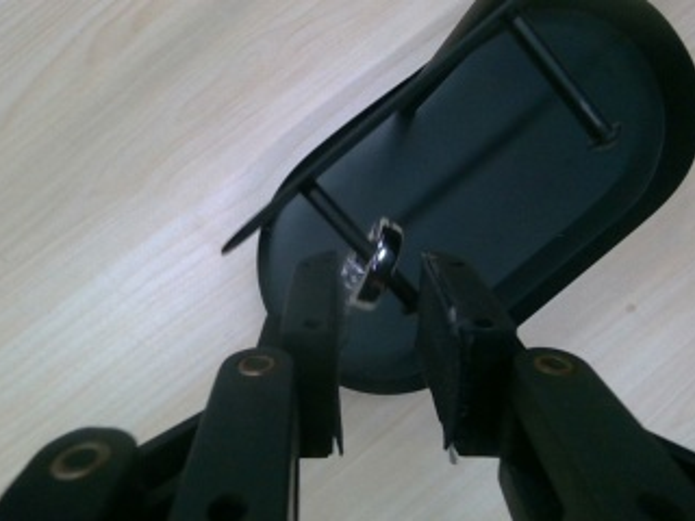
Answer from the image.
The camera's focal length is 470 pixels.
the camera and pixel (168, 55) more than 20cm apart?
yep
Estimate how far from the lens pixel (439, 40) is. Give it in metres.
0.301m from the camera.
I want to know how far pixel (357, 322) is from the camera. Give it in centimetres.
It's roughly 29.5cm from the lens.
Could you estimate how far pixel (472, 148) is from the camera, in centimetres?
Depth: 29.9cm.
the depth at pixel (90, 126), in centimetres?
Roughly 28.2cm.
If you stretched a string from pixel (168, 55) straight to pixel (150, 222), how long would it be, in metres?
Best guess: 0.104m.
